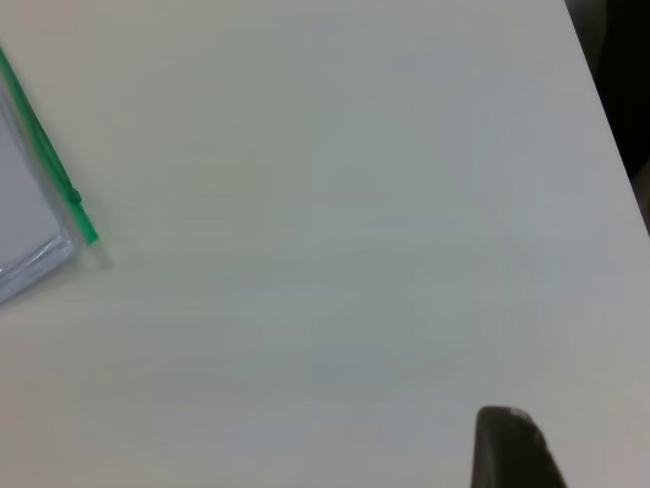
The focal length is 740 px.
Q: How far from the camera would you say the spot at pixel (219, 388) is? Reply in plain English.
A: The spot at pixel (219, 388) sits about 49.3 cm away.
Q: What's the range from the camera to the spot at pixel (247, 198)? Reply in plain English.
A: I'd say 57.6 cm.
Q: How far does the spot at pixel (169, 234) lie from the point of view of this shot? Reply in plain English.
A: The depth is 55.8 cm.
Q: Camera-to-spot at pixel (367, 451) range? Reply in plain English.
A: Estimated at 47.1 cm.
